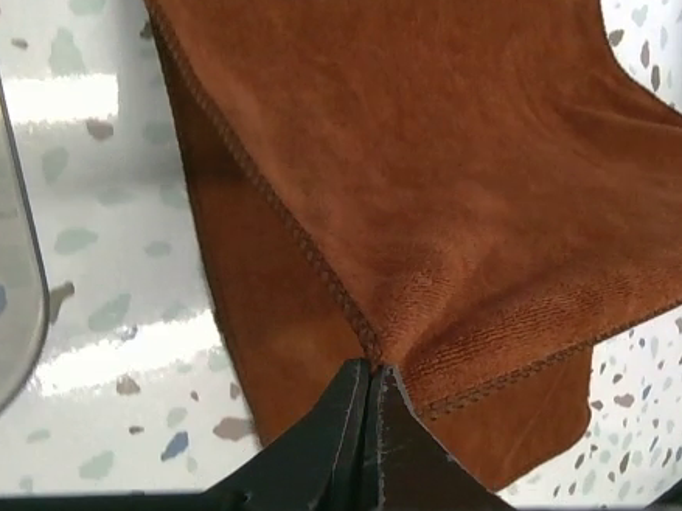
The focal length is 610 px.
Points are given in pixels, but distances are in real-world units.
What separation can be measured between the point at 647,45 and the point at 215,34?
1.155ft

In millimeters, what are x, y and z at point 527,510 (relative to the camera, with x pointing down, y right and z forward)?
(14, 10, 32)

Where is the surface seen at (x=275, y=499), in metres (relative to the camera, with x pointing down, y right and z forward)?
(0.028, -0.007, 0.070)

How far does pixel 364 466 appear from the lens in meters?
0.084

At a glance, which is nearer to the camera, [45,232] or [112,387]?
[45,232]

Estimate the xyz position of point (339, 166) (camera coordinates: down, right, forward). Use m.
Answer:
(-0.038, 0.000, 0.263)

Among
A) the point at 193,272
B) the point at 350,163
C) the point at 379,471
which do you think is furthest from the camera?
the point at 193,272

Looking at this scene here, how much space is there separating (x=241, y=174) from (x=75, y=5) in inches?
3.66

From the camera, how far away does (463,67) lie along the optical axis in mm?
342

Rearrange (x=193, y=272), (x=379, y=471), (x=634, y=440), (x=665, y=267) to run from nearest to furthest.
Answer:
(x=379, y=471), (x=665, y=267), (x=193, y=272), (x=634, y=440)

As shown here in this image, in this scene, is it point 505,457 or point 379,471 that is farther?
point 505,457

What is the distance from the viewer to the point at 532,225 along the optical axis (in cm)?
24.5

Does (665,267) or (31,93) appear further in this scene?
(31,93)

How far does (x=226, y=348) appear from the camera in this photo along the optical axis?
12.01 inches

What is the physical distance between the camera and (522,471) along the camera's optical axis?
0.425 meters

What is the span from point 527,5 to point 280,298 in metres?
0.236

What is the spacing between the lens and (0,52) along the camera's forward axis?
24.4 cm

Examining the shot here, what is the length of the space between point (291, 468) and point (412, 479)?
17 millimetres

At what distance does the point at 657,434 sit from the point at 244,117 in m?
0.487

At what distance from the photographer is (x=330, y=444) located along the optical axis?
9.1 cm

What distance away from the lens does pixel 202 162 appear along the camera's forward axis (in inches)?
11.14

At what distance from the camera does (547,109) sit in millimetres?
355
